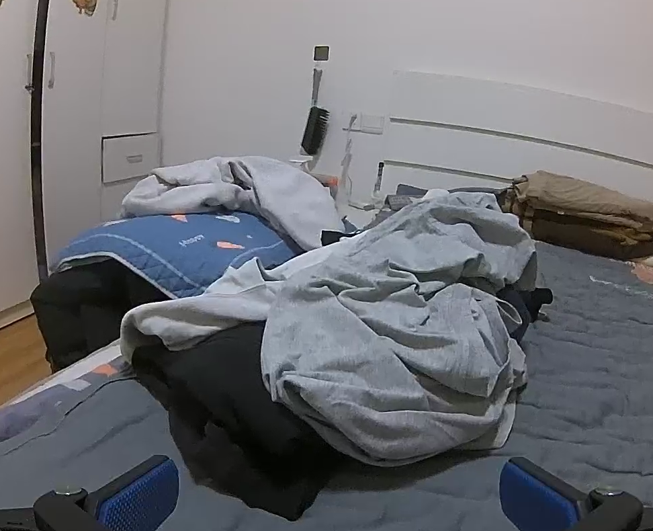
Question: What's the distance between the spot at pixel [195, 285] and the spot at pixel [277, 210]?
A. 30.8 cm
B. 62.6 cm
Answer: A.

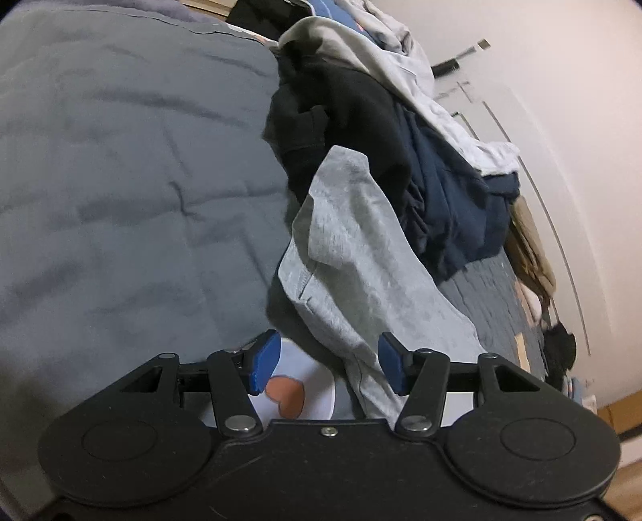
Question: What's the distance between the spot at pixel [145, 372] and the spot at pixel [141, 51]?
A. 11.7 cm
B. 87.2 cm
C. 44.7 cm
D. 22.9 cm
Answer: D.

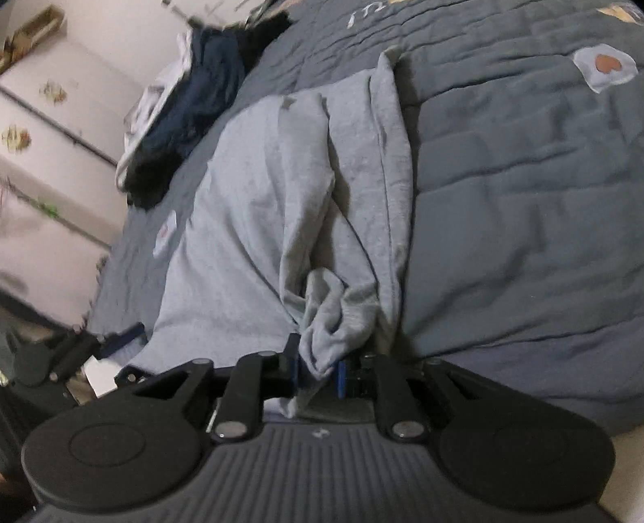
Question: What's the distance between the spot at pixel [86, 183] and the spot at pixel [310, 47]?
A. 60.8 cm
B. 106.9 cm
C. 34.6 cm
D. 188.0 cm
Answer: D.

